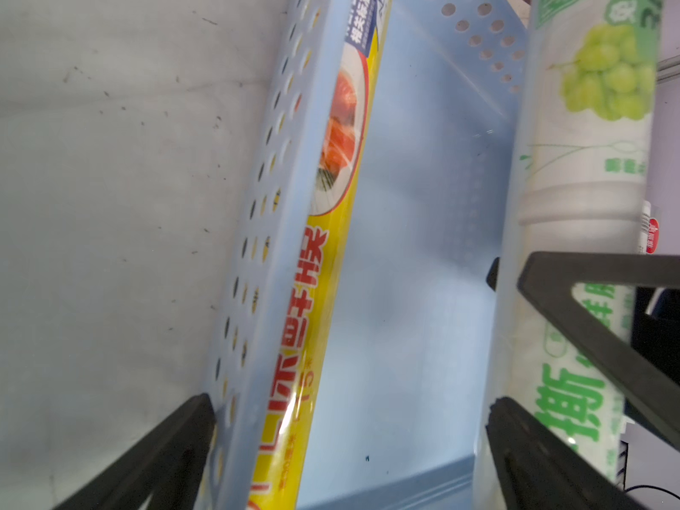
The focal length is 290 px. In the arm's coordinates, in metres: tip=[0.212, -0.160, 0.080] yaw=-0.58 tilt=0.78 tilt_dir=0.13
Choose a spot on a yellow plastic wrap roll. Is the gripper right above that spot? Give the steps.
Yellow plastic wrap roll: at (306, 318)
Where the gripper would land: (315, 382)
Gap right in the picture ≈ -0.005 m
Gap up in the picture ≈ 0.026 m
Picture right, in the arm's axes = (cos(yaw), sin(yaw)) = (cos(-0.58), sin(-0.58)) = (0.836, -0.548)
Picture up, in the arm's axes = (-sin(yaw), cos(yaw)) = (0.548, 0.836)
Move = gap right × picture right + gap up × picture up = -0.005 × (0.836, -0.548) + 0.026 × (0.548, 0.836) = (0.010, 0.024) m
New position = tip + move = (0.212, -0.160) + (0.010, 0.024) = (0.222, -0.136) m
Distance to move = √(0.010² + 0.024²) = 0.026 m
Lined up (within 0.02 m)? 0.026 ≥ 0.02, so no
